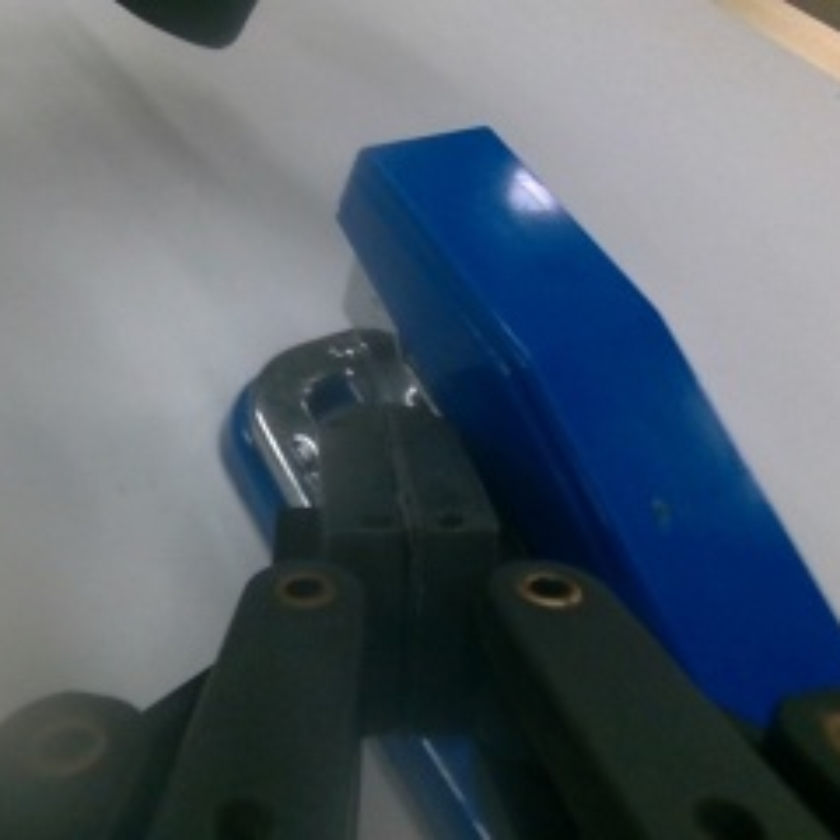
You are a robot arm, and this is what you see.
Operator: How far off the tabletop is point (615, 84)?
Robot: Measured up from the tabletop, point (615, 84) is at 0.0cm.
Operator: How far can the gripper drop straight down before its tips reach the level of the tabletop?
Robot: To bring its tips level with the tabletop, the hand must descend 2.4cm.
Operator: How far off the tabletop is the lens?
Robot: The camera is 11.5cm above the tabletop.
